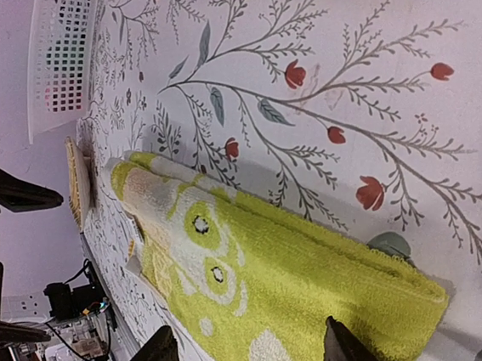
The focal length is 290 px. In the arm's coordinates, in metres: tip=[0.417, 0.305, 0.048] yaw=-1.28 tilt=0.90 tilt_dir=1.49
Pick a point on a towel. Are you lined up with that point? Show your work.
Towel: at (252, 276)
Where the gripper would land if lowered straight down: (298, 311)
Offset right in the picture ≈ -0.028 m
Offset up in the picture ≈ 0.007 m
Picture right, in the arm's axes = (cos(yaw), sin(yaw)) = (cos(-1.28), sin(-1.28)) = (0.287, -0.958)
Picture up, in the arm's axes = (-sin(yaw), cos(yaw)) = (0.958, 0.287)
Move = offset right × picture right + offset up × picture up = -0.028 × (0.287, -0.958) + 0.007 × (0.958, 0.287) = (-0.001, 0.029) m
New position = tip + move = (0.417, 0.305) + (-0.001, 0.029) = (0.416, 0.334) m
Length of the move = √((-0.001)² + 0.029²) = 0.029 m
Lined up (within 0.02 m)? 0.029 ≥ 0.02, so no
